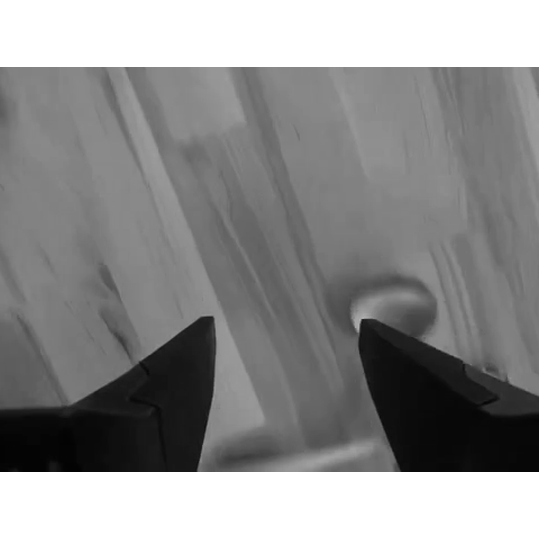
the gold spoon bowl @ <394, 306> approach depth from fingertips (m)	0.067
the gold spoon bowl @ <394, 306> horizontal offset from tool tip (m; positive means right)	0.055
